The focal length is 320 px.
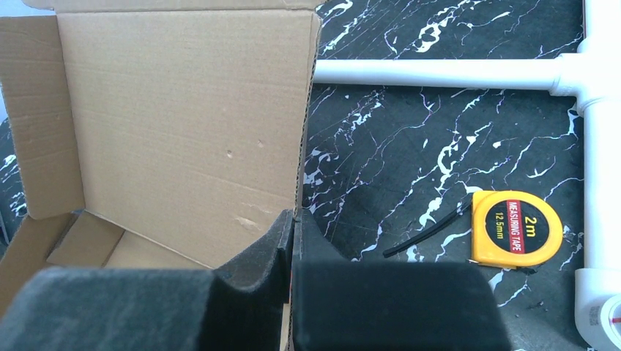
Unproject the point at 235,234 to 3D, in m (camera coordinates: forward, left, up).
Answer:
(0.219, 0.052, -0.038)

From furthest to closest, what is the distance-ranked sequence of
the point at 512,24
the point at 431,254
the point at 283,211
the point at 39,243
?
the point at 512,24 > the point at 39,243 > the point at 431,254 > the point at 283,211

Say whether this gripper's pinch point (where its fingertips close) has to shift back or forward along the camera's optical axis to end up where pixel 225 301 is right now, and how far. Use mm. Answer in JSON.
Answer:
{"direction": "back", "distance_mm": 110}

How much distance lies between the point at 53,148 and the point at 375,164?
0.943ft

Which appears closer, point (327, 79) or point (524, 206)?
point (524, 206)

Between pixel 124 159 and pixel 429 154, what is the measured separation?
0.264 metres

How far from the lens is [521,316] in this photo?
0.221 m

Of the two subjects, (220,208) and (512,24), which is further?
(512,24)

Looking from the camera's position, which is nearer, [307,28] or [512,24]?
[307,28]

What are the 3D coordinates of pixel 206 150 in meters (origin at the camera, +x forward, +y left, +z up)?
(0.211, 0.069, 0.019)

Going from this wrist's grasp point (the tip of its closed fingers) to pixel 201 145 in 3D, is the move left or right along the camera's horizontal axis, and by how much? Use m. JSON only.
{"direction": "left", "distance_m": 0.066}

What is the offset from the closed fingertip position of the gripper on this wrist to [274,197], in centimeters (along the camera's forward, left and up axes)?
(4.3, 1.4, 0.7)

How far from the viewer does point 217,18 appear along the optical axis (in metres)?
0.177

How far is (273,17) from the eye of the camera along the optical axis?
0.522 ft

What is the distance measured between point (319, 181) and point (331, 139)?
0.049 metres

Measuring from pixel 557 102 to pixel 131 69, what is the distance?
1.141 ft

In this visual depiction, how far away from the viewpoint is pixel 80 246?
310 millimetres

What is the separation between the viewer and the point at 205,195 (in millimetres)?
223

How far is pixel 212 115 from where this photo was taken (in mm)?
200

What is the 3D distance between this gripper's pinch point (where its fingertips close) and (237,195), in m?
0.071

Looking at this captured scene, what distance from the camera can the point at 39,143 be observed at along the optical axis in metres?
0.263

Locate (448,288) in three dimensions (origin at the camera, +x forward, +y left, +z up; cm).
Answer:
(3.2, -1.4, -1.1)

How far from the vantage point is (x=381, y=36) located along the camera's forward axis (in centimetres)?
37.0

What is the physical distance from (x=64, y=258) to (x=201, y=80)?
0.241 meters

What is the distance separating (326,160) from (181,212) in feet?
0.487

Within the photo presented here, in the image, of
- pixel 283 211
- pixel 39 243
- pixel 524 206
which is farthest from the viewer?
pixel 39 243

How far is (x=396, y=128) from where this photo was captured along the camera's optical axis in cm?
31.4
